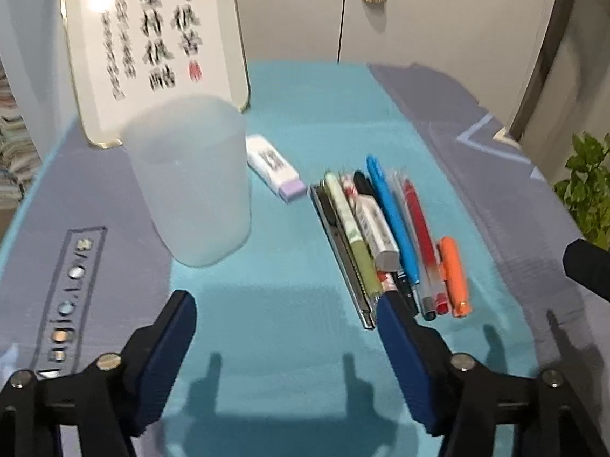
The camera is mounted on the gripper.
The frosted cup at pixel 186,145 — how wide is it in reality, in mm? About 65 mm, judging by the image.
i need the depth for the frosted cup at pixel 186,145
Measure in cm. Somewhere near 21.0 cm.
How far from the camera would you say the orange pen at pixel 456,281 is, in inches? I'd estimate 8.3 in.
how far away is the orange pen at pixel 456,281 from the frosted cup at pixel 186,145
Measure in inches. They're about 8.3 in apart.
